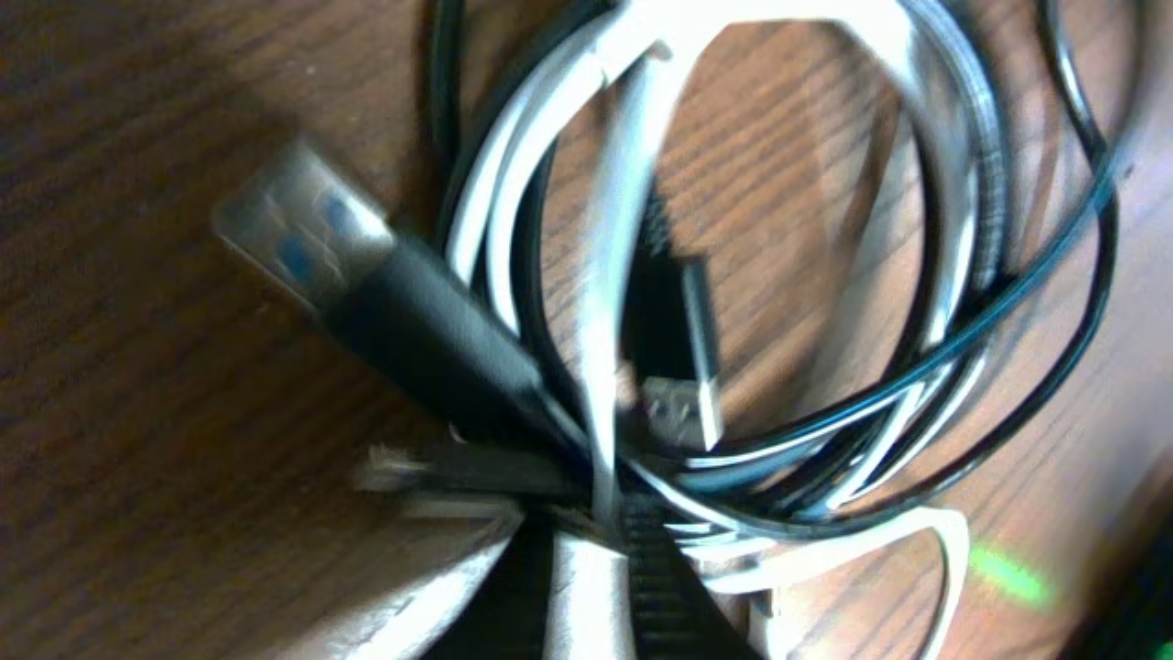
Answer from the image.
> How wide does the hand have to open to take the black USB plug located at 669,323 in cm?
1.4cm
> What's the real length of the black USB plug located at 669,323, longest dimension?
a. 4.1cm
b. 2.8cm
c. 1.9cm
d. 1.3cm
a.
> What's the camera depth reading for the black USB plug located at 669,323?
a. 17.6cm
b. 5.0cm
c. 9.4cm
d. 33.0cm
c.
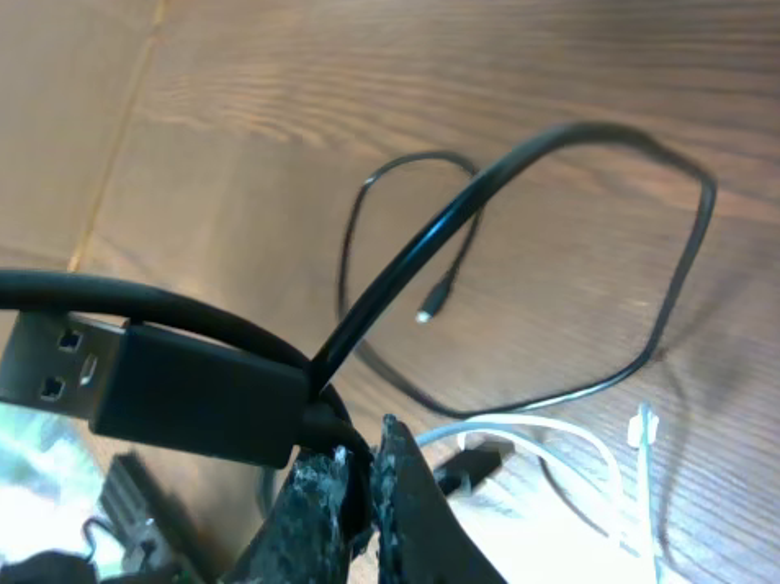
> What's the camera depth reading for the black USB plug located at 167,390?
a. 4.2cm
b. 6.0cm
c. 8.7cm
c.
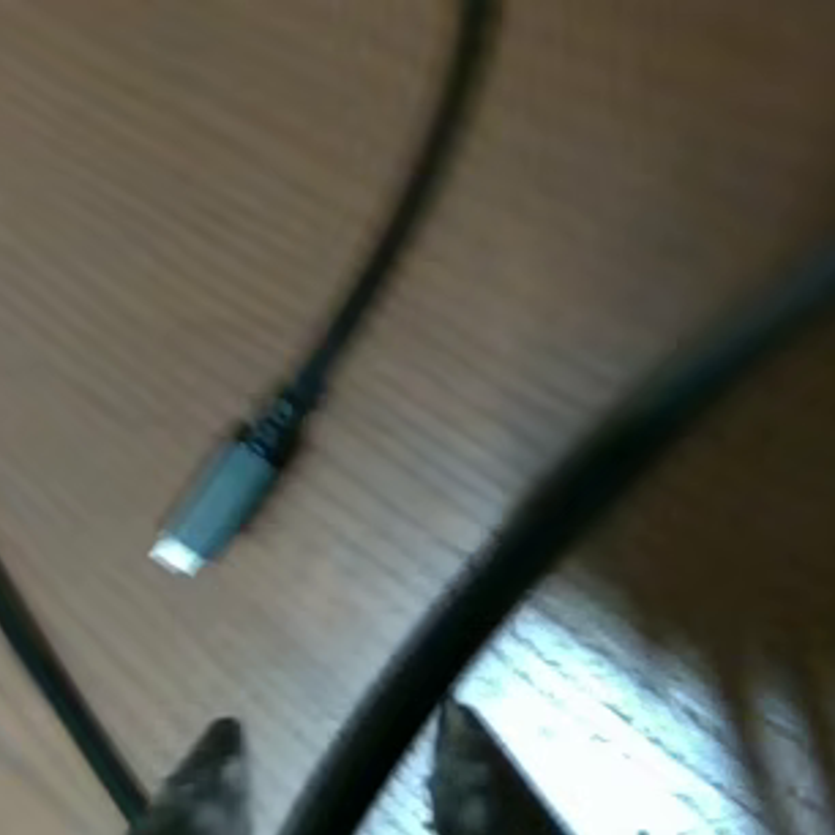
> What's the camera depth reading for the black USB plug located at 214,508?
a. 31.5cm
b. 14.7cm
b.
